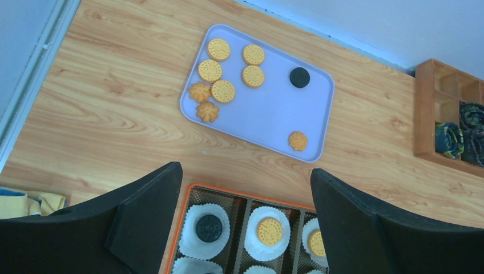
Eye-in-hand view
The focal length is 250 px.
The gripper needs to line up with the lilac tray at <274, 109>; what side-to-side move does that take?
55 mm to the right.
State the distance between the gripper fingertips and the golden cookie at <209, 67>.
379 mm.
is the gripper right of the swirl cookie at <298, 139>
Nope.
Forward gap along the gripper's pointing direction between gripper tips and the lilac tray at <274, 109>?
301 mm.
